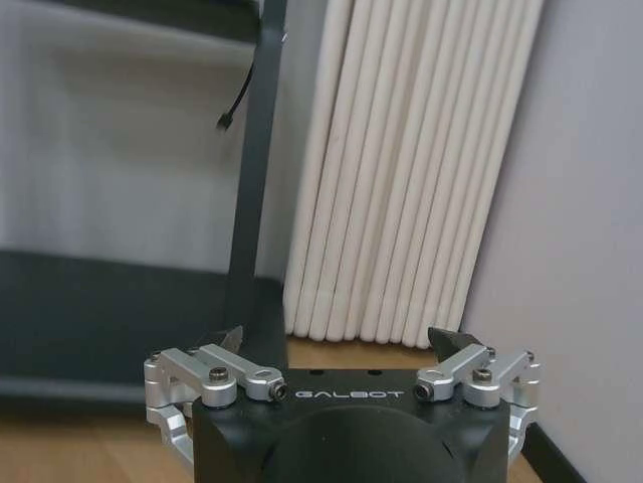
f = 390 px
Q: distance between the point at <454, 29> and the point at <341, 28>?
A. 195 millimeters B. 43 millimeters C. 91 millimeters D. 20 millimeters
A
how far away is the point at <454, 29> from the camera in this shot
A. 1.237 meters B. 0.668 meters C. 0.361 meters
B
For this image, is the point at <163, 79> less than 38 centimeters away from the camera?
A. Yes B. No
B
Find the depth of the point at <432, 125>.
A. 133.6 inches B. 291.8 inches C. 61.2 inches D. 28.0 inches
D
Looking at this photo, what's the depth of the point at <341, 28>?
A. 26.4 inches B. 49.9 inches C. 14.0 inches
A
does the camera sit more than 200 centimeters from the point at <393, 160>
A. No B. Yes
A
